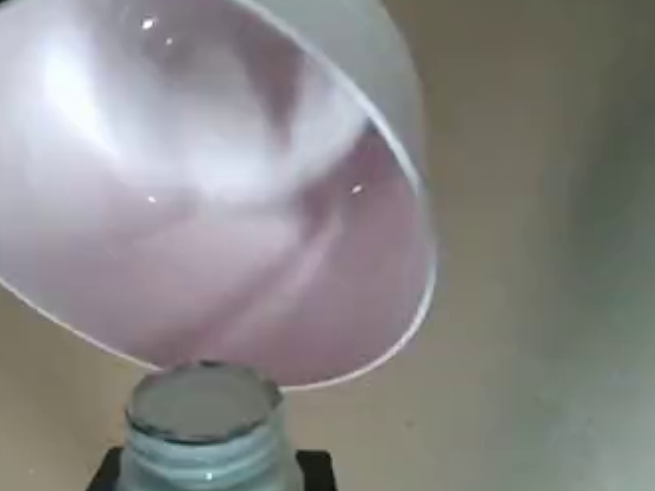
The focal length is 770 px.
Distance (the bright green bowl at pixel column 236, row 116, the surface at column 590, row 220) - Not visible
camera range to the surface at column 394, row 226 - 17.8 cm
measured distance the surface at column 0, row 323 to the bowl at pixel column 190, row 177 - 30.0 cm
